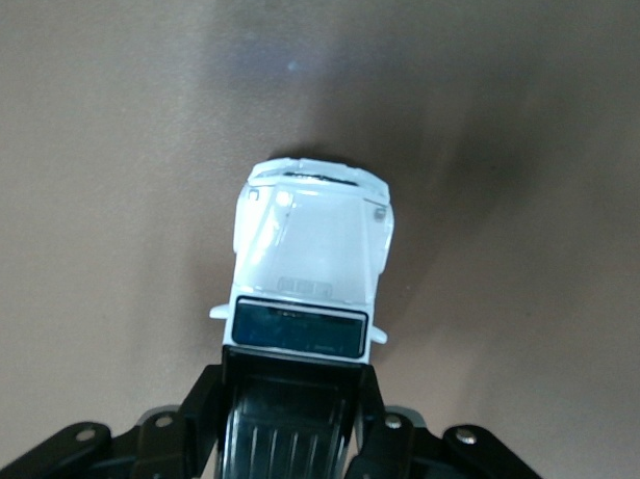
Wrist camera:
- How far into the scene is the white jeep toy @ x=311, y=266, counting from the camera (inches)? Just the number.
= 5.2
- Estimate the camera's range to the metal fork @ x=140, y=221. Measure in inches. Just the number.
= no metal fork in view
